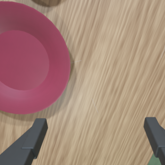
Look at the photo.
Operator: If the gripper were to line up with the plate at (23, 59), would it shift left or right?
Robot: left
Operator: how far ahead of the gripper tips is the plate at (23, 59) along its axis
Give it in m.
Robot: 0.17 m
